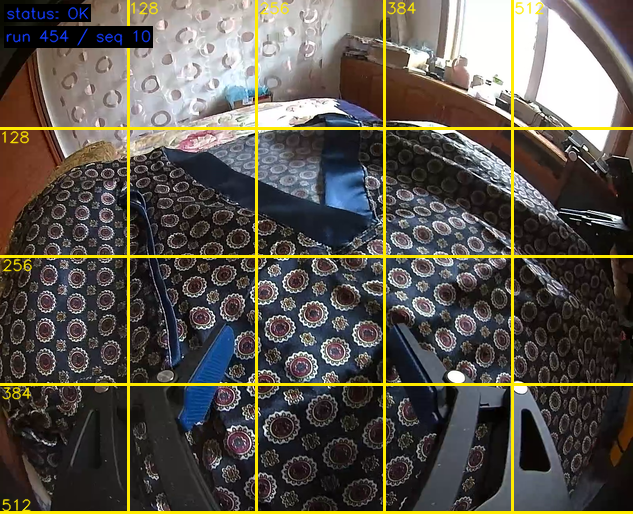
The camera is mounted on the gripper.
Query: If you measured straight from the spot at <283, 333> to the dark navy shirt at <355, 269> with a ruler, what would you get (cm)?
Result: The Euclidean distance from the spot at <283, 333> to the dark navy shirt at <355, 269> measures 5.7 centimeters.
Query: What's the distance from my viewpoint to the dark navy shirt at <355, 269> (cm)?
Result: Relative to the camera, the dark navy shirt at <355, 269> sits at a depth of 14.0 centimeters.
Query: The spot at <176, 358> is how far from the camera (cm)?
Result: The range from the camera to the spot at <176, 358> is 9.9 centimeters.
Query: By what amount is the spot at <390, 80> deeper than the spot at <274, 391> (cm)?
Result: The spot at <390, 80> sits deeper in the scene than the spot at <274, 391>, by 112.7 centimeters.
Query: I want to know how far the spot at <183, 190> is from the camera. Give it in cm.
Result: From the viewpoint of this photo, the spot at <183, 190> is 18.6 centimeters away.
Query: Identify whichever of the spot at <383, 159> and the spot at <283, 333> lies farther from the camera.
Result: Between the spot at <383, 159> and the spot at <283, 333>, the one lying at greater depth is the spot at <383, 159>.
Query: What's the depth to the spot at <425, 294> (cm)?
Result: The distance from the camera to the spot at <425, 294> is 12.8 centimeters.
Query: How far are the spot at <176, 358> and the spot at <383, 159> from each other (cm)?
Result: Measured point to point, the spot at <176, 358> and the spot at <383, 159> are 23.3 centimeters apart.
